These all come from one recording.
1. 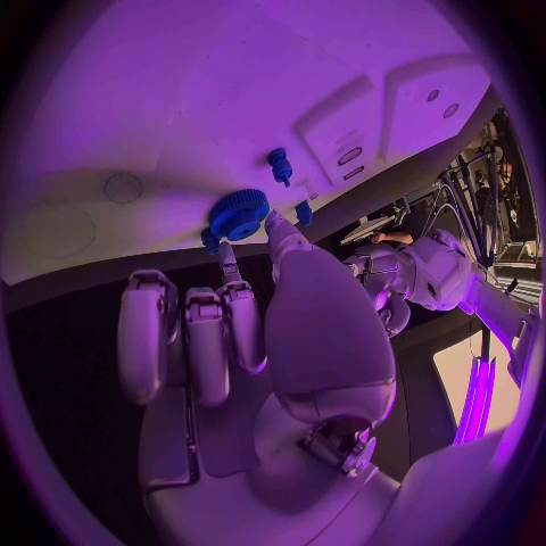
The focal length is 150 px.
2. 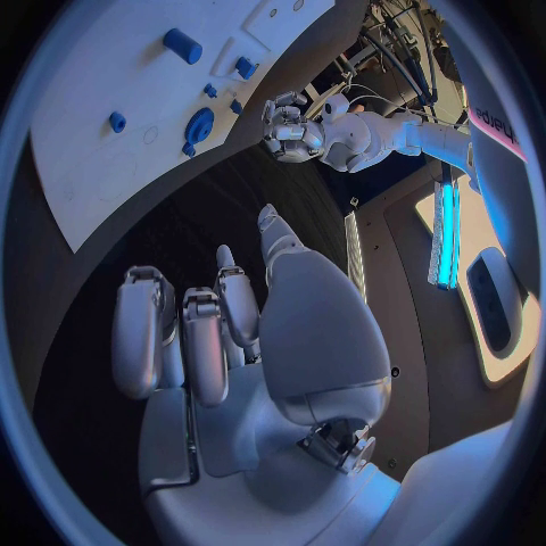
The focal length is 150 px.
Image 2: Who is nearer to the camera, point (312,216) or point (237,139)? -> Comparing how far point (312,216) and point (237,139) are from the camera, the nearer is point (237,139).
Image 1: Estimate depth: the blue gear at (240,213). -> From the lens, the blue gear at (240,213) is about 129 mm away.
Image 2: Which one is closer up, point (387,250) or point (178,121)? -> The nearer to the camera, of point (387,250) and point (178,121), is point (178,121).
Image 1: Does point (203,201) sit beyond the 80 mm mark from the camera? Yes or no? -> Yes.
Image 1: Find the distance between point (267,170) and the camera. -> The depth of point (267,170) is 108 mm.
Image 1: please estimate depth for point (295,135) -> Point (295,135) has a depth from the camera of 84 mm.
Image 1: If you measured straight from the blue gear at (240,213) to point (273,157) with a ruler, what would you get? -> A string stretched from the blue gear at (240,213) to point (273,157) would measure 50 mm.
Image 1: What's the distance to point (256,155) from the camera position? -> In camera coordinates, point (256,155) has a depth of 90 mm.
